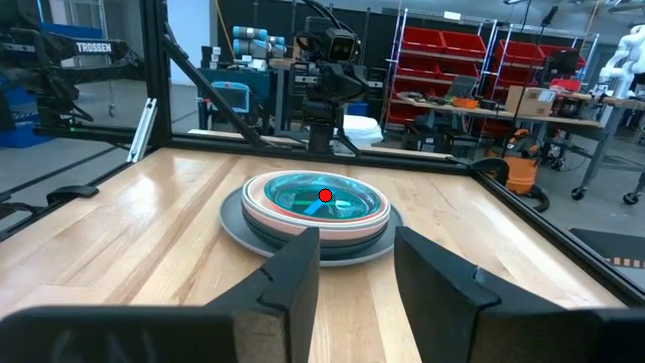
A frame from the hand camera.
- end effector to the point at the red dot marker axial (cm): 33.6
